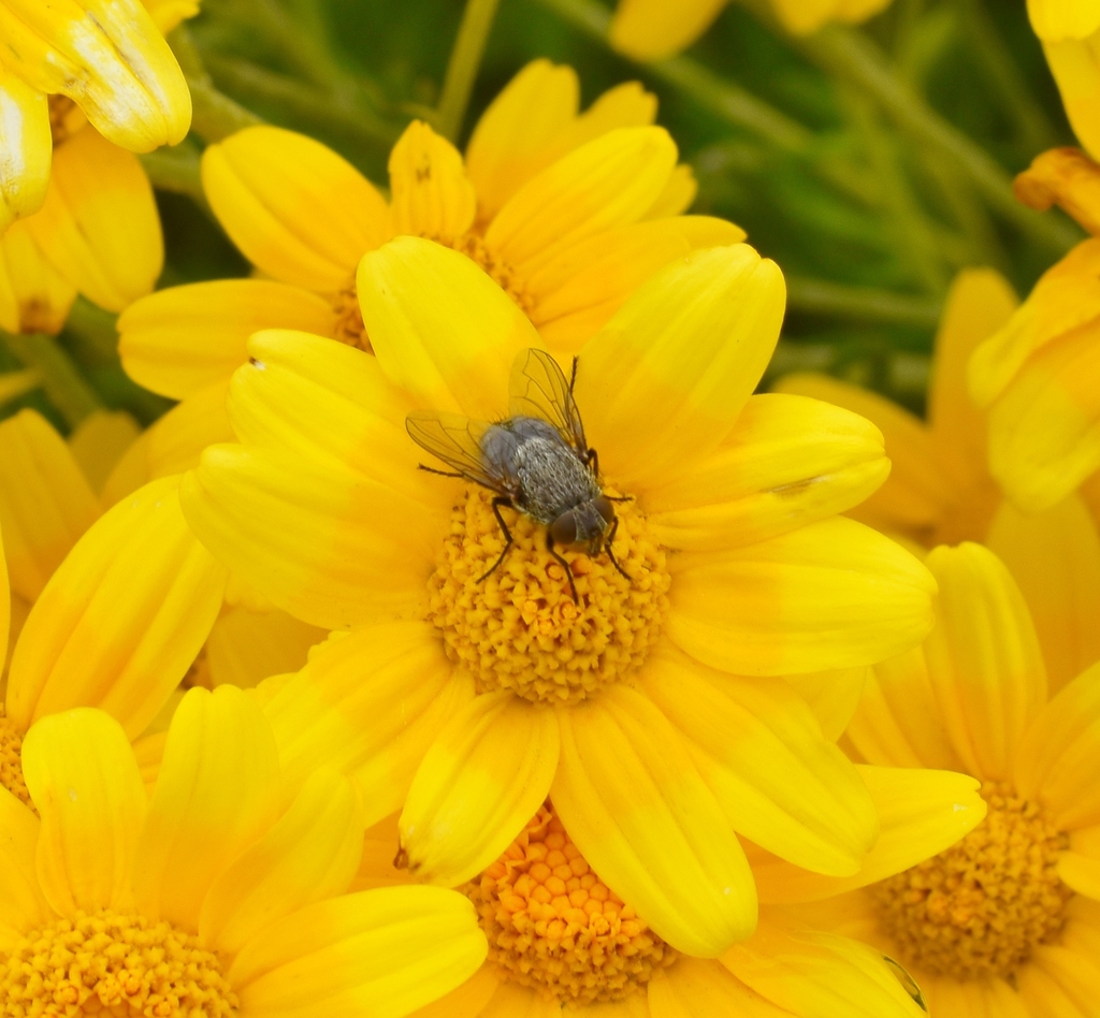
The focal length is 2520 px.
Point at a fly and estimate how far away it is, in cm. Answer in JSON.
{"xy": [531, 460], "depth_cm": 11.5}
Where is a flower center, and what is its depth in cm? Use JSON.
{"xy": [543, 606], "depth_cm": 11.3}
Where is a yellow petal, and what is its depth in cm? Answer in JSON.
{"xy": [651, 823], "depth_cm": 11.1}
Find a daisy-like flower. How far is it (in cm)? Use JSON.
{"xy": [522, 622], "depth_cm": 11.3}
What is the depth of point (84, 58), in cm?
11.4
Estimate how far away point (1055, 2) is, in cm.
11.6
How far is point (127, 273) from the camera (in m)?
0.126
